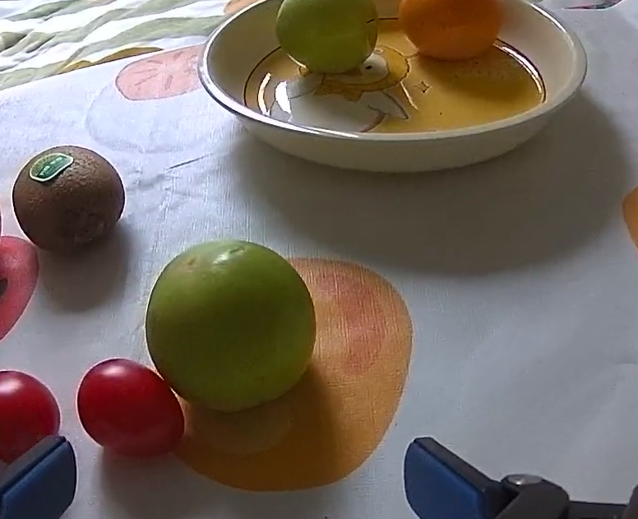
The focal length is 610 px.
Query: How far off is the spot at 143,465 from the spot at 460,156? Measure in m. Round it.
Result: 0.17 m
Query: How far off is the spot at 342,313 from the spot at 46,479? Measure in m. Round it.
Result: 0.14 m
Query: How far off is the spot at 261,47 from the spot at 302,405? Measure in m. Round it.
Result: 0.24 m
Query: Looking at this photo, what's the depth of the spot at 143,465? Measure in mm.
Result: 184 mm
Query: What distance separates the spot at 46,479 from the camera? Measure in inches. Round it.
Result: 4 in
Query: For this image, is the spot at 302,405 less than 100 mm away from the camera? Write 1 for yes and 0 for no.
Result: 0
